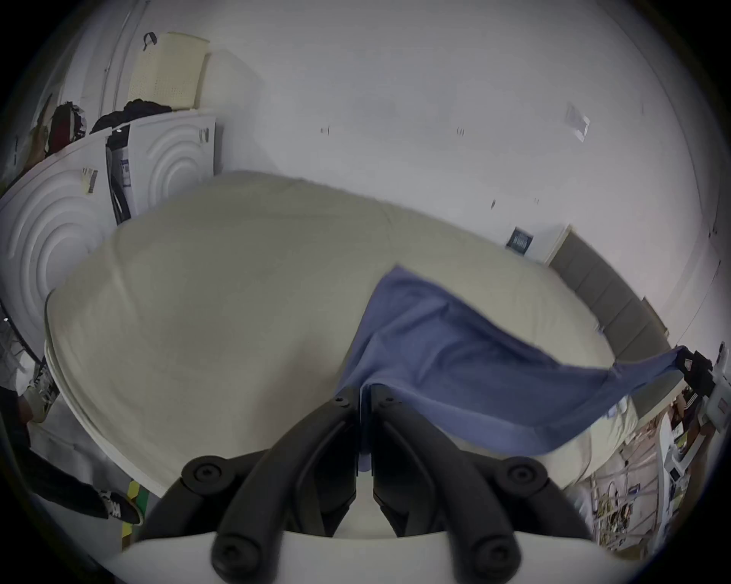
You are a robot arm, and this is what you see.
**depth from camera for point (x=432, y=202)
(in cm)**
Somewhere near 106.9 cm.

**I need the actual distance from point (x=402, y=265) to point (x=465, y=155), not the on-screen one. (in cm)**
Best guess: 79.8 cm.

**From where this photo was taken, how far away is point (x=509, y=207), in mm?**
It's 1011 mm away.

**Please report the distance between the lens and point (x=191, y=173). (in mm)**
720 mm, roughly.

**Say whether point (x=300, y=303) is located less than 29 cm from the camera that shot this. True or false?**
False.

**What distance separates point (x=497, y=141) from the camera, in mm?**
Maybe 804 mm.

